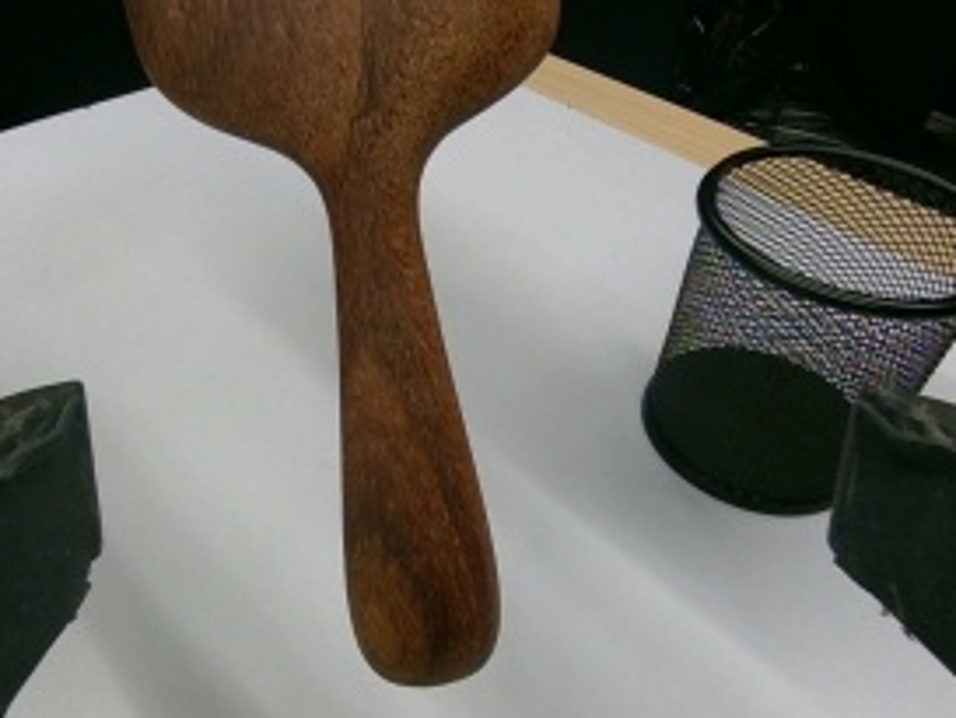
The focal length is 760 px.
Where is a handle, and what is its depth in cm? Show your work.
Location: (418, 548)
Endpoints: (372, 184), (434, 681)
Span in the image = √((434 - 372)² + (681 - 184)²) = 501 px
Real span ≈ 9.7 cm
Depth = focal length × real span / span in the image = 760 × 9.7 / 501 = 14.7 cm
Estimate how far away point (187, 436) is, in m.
0.295
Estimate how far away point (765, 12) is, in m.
1.793
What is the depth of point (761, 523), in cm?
26.5
